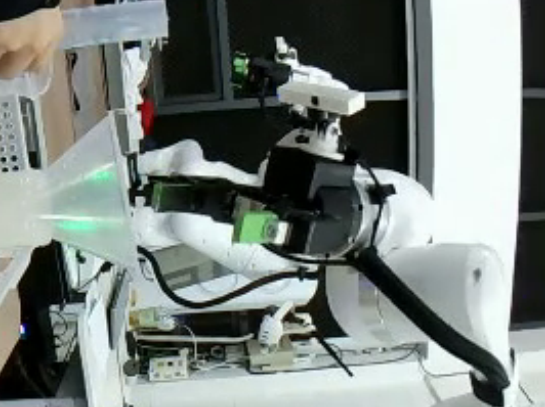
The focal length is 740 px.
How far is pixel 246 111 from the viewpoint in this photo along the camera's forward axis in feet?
14.551

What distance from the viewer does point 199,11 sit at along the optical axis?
4406 millimetres

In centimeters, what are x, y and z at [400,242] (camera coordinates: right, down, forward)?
(12.6, 3.6, 72.1)

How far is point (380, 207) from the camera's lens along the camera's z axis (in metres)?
0.684

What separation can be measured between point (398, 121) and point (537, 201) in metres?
1.098

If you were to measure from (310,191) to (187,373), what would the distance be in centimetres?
453.0

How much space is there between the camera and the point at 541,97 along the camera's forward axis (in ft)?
15.109

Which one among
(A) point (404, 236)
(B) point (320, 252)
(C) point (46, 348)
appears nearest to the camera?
(B) point (320, 252)

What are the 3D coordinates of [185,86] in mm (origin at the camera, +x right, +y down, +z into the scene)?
(-524, -726, 4525)

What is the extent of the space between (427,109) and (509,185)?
75.2cm

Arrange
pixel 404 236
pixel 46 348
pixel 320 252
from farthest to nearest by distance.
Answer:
pixel 46 348, pixel 404 236, pixel 320 252

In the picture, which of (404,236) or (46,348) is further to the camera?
(46,348)

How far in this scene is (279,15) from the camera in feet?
14.605

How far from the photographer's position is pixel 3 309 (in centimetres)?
85.4

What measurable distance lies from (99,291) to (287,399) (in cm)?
274.5

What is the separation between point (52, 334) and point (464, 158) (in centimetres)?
300.4

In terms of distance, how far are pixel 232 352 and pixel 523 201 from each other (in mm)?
2247

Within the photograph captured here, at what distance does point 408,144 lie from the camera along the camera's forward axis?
4.792 meters

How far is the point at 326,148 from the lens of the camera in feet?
2.113

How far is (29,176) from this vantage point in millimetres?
432

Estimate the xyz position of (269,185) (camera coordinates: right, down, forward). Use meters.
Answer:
(-0.002, -0.016, 0.635)
